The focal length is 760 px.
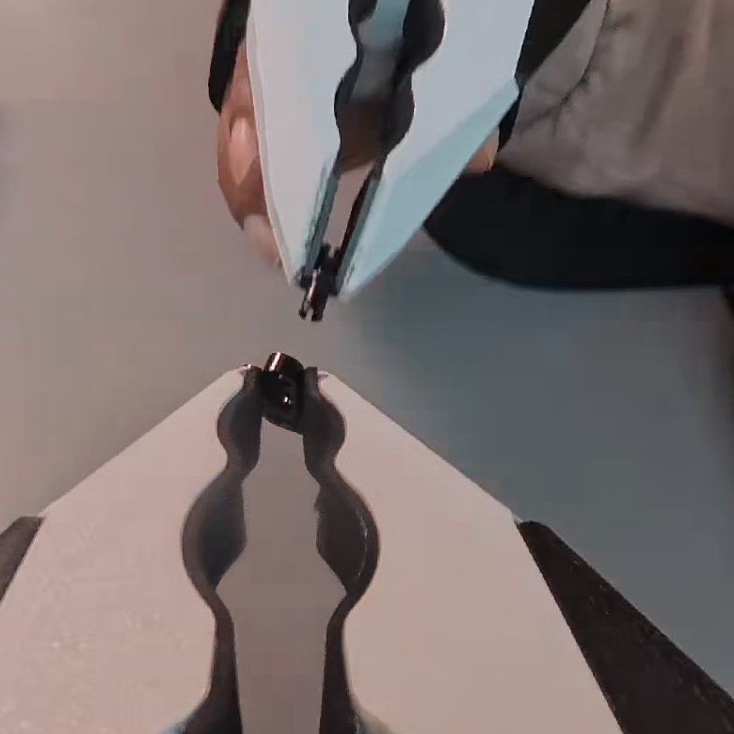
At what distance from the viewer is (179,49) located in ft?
1.376

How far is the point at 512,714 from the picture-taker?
0.231ft

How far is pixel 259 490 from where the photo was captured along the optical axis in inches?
8.62

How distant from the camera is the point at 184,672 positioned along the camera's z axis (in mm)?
71
